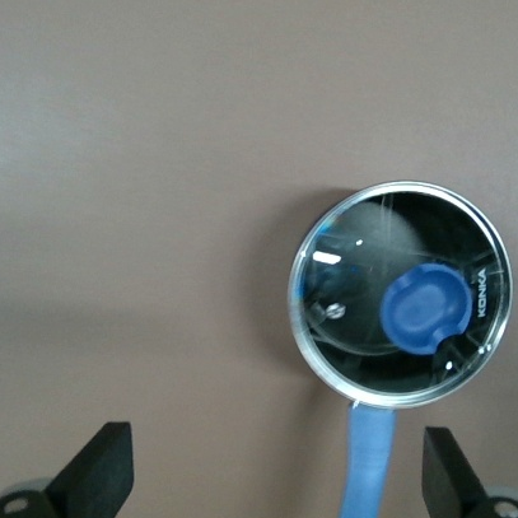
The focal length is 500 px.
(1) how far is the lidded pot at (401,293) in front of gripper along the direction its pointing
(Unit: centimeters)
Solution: about 17.3 centimeters
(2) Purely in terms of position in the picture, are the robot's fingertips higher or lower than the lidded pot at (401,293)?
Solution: lower
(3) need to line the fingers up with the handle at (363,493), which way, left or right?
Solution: right
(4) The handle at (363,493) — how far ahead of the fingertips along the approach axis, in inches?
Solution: about 8.1 inches
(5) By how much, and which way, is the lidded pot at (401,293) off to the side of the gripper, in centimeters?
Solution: 7.2 centimeters right
